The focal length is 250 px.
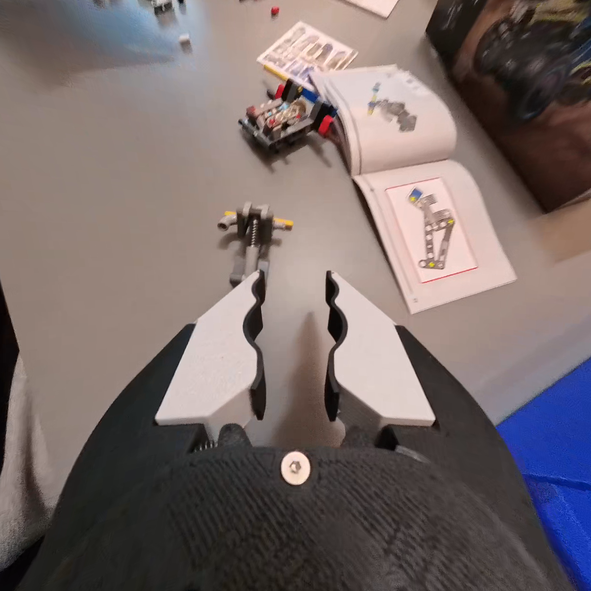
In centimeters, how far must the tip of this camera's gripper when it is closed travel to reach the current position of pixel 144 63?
27.6

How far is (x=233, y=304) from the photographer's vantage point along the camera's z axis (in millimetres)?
103

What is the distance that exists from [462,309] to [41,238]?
1.079 feet

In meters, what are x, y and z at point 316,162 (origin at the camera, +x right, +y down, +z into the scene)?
(0.020, -0.123, 0.230)

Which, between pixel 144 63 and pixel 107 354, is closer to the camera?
pixel 107 354

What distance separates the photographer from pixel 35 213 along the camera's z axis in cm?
19.0

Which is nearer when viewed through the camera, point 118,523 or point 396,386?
point 118,523

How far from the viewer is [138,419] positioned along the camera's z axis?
2.43 inches

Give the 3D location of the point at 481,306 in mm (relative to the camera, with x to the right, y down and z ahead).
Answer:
(152, 9, 203)

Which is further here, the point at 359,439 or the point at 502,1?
the point at 502,1

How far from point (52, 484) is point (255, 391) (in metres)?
0.217

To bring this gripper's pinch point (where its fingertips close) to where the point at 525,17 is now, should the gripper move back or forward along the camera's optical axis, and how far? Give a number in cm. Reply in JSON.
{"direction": "forward", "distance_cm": 5.1}

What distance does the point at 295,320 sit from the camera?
186 millimetres

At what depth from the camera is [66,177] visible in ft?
0.659

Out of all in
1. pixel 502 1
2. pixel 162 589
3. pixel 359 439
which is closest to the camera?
pixel 162 589

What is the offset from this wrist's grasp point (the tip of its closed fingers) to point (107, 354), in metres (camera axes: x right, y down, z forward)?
(-0.126, 0.054, 0.014)

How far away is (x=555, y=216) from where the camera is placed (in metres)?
0.237

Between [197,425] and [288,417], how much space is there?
11.8 centimetres

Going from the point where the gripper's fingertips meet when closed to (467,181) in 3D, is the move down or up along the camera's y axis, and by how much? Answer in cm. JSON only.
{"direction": "up", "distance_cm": 8.9}

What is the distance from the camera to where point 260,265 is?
18.2 centimetres

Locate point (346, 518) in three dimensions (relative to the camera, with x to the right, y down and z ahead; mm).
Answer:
(9, 39, 43)

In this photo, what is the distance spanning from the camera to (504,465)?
5.4 cm

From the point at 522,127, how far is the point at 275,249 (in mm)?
256

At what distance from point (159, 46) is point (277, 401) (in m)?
0.359

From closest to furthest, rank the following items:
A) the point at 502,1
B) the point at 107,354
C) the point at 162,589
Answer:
1. the point at 162,589
2. the point at 107,354
3. the point at 502,1

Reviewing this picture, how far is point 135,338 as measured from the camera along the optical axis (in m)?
0.171

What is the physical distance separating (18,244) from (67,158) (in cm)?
8.1
